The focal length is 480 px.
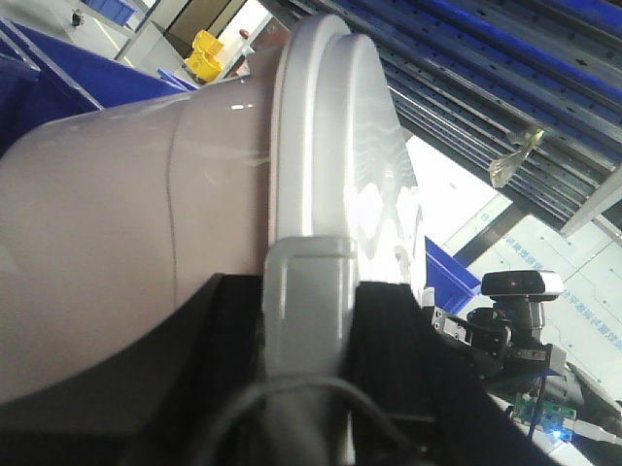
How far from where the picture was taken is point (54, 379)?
0.515 feet

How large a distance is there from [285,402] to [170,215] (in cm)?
6.6

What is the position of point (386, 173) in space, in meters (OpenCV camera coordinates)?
(0.028, -0.013, 0.164)

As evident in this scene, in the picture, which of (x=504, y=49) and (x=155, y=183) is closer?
(x=155, y=183)

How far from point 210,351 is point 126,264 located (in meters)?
0.069

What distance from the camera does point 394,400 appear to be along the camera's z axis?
0.076 metres

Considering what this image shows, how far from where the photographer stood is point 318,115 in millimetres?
119

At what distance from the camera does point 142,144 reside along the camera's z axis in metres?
0.148

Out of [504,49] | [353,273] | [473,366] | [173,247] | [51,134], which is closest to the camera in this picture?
[353,273]

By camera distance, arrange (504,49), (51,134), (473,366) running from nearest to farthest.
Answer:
1. (51,134)
2. (473,366)
3. (504,49)

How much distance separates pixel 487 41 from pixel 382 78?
51.9cm

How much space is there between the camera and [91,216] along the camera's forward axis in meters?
0.152

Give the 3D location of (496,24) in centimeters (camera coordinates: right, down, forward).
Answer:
(20.5, -19.7, 51.8)

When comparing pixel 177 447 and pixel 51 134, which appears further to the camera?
pixel 51 134

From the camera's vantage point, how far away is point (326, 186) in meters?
0.109

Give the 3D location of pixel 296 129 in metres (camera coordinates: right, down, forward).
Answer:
(-0.001, -0.019, 0.116)

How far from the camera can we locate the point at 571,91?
1.894ft

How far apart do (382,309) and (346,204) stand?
0.082 feet

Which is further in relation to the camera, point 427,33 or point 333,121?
point 427,33

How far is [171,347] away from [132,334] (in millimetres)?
72

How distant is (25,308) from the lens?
0.515 feet

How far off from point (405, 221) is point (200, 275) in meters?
0.093

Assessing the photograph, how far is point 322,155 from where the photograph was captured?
0.374 ft
